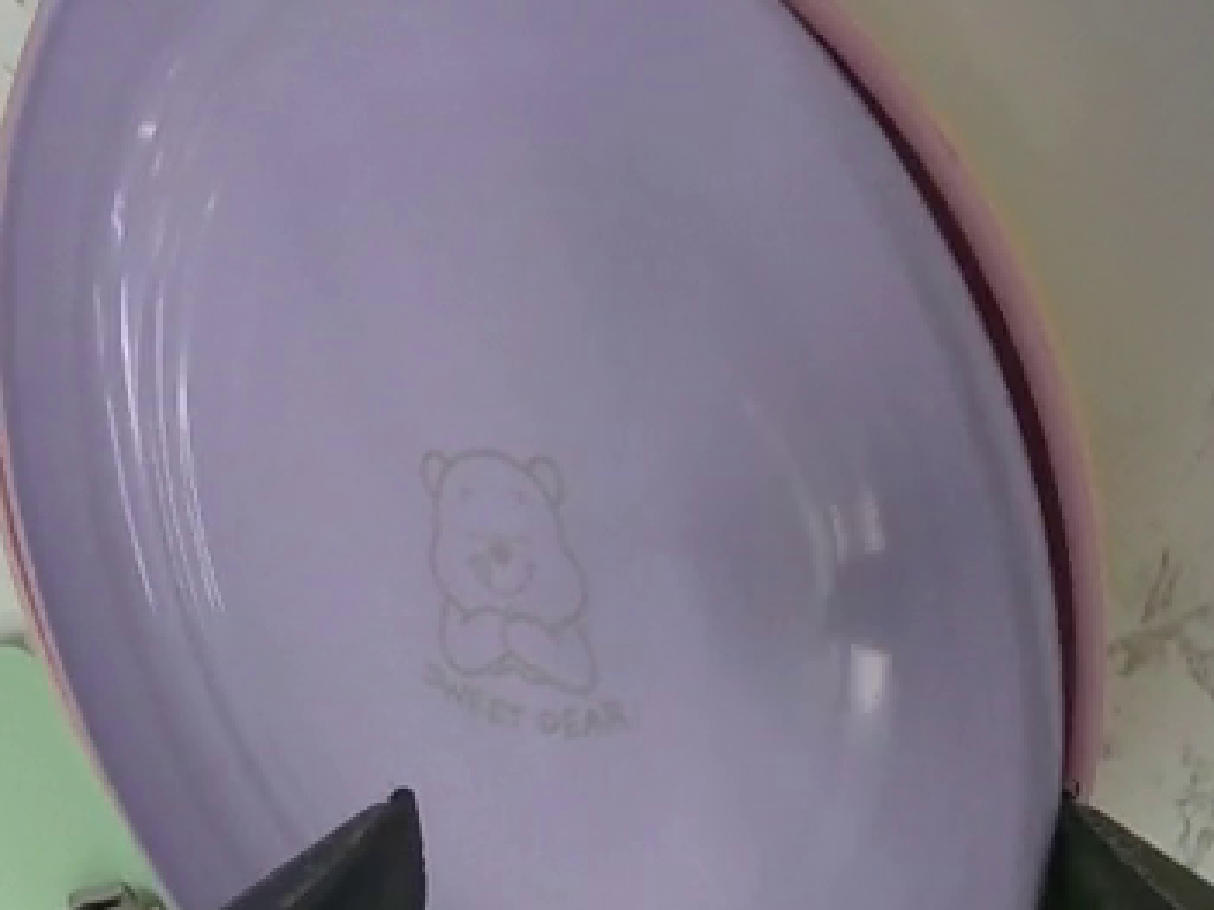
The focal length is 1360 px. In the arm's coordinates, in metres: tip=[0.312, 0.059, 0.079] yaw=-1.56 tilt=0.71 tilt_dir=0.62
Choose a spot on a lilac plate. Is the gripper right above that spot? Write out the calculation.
Lilac plate: at (503, 410)
Spot straight below the gripper: (855, 726)
Error right in the image ≈ -0.059 m
Error up in the image ≈ 0.039 m
Image right, in the arm's axes = (cos(yaw), sin(yaw)) = (cos(-1.56), sin(-1.56)) = (0.011, -1.000)
Image up, in the arm's axes = (-sin(yaw), cos(yaw)) = (1.000, 0.011)
Move = error right · image right + error up · image up = -0.059 · (0.011, -1.000) + 0.039 · (1.000, 0.011) = (0.038, 0.059) m
New position = tip + move = (0.312, 0.059) + (0.038, 0.059) = (0.350, 0.118) m
Length of the move = √(0.038² + 0.059²) = 0.070 m
Lined up (within 0.02 m)? 0.070 ≥ 0.02, so no
